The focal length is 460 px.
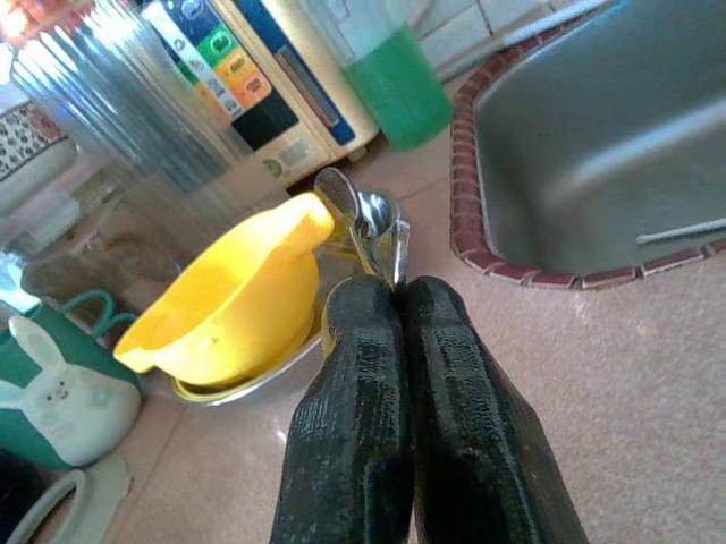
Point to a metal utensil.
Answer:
(362, 215)

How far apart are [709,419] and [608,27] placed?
0.363 metres

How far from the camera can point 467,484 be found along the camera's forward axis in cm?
5.6

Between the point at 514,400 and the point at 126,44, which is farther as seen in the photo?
the point at 126,44

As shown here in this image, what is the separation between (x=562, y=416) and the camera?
13.6cm

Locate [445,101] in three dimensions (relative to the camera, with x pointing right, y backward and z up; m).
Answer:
(0.063, -0.357, 0.134)

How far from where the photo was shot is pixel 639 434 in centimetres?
12.0

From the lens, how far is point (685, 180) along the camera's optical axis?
375mm

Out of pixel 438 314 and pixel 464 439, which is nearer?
pixel 464 439

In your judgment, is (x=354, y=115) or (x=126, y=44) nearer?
(x=126, y=44)

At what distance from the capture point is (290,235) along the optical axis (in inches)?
8.59

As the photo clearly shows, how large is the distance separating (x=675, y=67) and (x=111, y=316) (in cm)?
48.8

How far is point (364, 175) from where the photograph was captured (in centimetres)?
37.5

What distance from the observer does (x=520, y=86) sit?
39.3cm

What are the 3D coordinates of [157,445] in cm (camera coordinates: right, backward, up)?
(-12.4, -26.9, -10.4)

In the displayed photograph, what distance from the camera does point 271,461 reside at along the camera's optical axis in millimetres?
200

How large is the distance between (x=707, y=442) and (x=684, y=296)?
4.8 cm
